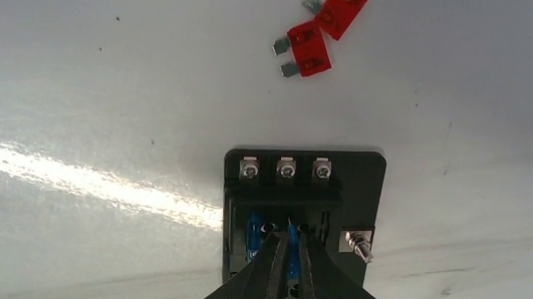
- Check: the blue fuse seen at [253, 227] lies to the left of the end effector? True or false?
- true
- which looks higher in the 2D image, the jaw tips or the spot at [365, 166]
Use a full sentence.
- The spot at [365, 166] is higher in the 2D image.
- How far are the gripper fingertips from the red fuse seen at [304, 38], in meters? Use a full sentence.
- The Euclidean distance from the gripper fingertips to the red fuse seen at [304, 38] is 0.077 meters.
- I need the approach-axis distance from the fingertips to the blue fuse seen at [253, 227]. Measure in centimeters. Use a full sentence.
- Counting only the direction the gripper points, the blue fuse seen at [253, 227] is ahead of the jaw tips by 0.8 centimeters.
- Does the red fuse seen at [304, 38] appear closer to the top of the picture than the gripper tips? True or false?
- True.
